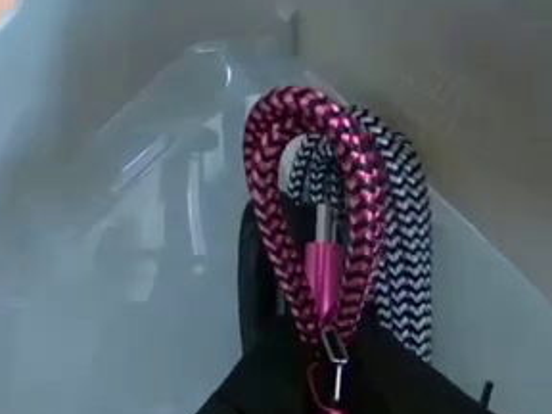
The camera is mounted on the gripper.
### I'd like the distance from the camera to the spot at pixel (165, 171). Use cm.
~15.4 centimeters

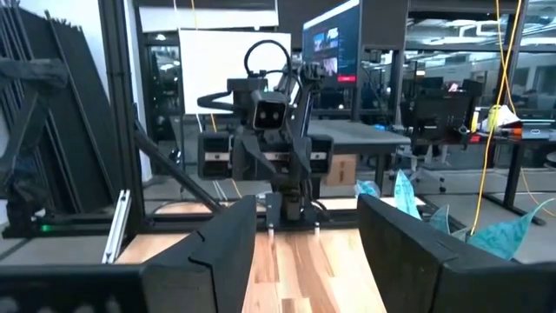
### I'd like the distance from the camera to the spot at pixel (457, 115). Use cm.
~219.7 centimeters

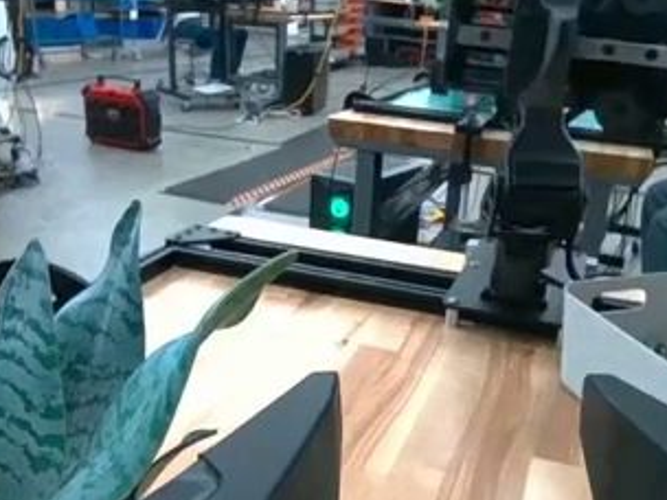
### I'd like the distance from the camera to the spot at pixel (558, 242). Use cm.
~66.5 centimeters

